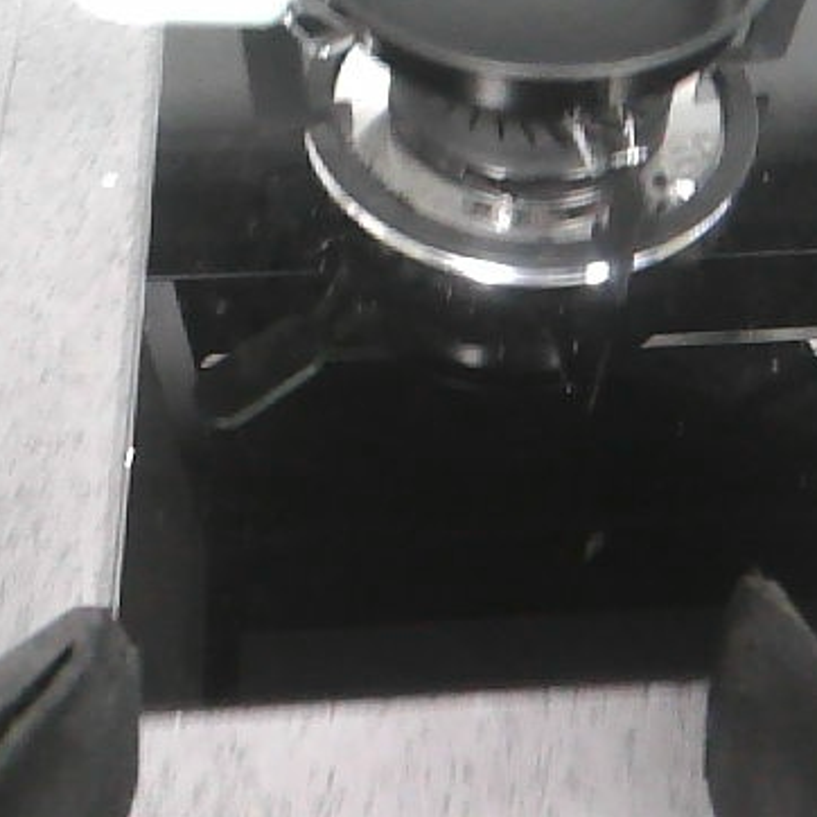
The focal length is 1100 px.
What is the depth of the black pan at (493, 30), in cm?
34.9
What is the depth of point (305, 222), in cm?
41.7
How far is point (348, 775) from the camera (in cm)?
30.7
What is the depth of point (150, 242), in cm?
41.0
